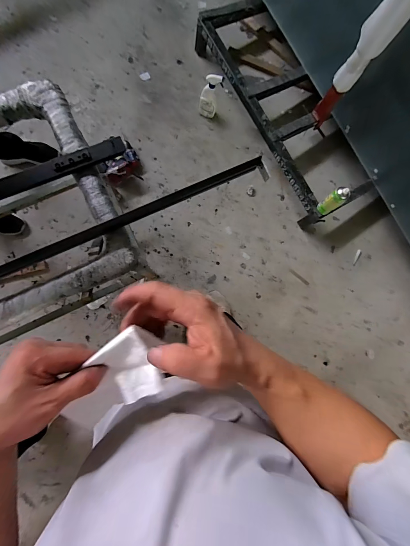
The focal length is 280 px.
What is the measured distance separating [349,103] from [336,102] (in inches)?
2.40

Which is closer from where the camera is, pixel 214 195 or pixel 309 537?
pixel 309 537

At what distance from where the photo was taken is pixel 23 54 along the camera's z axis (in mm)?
1470

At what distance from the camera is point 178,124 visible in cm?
158.0

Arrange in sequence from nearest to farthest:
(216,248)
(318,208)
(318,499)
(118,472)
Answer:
(318,499) → (118,472) → (318,208) → (216,248)

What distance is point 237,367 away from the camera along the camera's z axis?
0.256 m

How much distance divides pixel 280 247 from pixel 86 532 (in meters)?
1.414

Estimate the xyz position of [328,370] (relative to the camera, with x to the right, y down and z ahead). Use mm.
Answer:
(655, 516, 1460)

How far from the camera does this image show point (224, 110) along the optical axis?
1.563m

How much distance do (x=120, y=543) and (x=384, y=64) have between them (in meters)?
1.767

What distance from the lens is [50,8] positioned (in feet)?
4.916

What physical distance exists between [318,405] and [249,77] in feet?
5.768

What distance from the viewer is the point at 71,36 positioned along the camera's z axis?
4.942 ft

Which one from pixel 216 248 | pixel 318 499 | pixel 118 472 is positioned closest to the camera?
pixel 318 499

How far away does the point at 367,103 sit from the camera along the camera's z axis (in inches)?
53.17

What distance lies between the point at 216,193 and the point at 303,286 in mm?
687

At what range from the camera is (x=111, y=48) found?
5.002 feet

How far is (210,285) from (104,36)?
4.919 ft

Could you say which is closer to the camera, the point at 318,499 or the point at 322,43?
the point at 318,499

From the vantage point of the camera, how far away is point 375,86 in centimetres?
130.1

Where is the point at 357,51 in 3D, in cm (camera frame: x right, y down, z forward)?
(59.0, -86.2, 106.9)

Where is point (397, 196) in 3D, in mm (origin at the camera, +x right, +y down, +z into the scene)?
(1016, -405, 1456)
